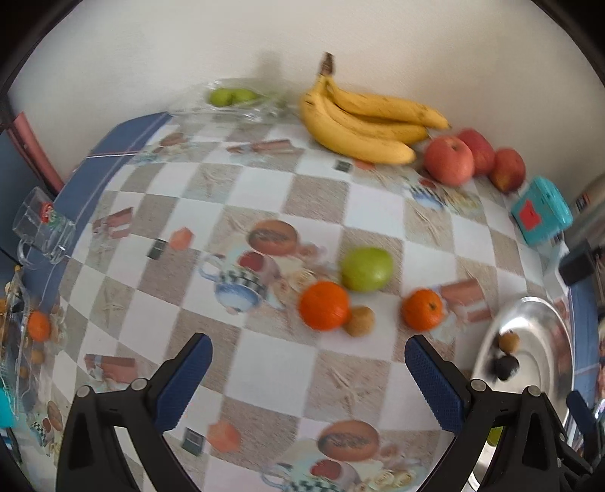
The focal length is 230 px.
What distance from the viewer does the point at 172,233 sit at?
0.232m

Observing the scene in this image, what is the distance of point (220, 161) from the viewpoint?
27.6 centimetres

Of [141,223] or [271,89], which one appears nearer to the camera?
[141,223]

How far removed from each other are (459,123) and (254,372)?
0.480 m

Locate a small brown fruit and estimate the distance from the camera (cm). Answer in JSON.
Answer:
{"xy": [360, 321], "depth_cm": 17.4}

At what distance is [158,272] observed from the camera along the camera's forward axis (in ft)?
0.694

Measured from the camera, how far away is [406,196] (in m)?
0.253

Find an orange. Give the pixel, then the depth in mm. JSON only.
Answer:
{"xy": [323, 305], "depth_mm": 170}

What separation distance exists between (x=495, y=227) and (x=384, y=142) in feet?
0.639

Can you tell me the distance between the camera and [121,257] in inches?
8.59

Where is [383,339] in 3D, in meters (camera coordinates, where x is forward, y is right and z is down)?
(0.188, 0.067, 0.063)

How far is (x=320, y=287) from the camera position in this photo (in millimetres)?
177

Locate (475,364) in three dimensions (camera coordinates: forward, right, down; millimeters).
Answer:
(173, 169, 98)

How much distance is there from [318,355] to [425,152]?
0.287 meters

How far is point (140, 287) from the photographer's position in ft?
0.668

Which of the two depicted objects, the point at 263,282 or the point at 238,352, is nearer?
the point at 238,352

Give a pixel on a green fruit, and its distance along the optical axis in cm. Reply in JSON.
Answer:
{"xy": [365, 268], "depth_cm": 18.1}

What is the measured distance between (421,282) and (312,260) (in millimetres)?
110

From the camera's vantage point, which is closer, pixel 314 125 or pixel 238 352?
pixel 238 352

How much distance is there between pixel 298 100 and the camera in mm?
345
